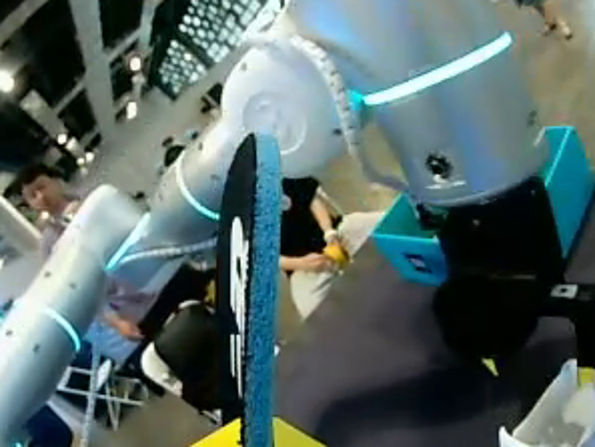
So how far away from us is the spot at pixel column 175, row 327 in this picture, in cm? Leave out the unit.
169.5
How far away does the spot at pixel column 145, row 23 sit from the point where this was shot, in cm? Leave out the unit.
698.5
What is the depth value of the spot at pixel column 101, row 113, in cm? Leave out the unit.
693.5
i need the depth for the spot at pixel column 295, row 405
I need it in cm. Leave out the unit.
84.1
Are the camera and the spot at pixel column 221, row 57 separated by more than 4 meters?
yes
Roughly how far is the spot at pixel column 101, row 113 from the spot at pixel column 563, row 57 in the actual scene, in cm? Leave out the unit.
710.4
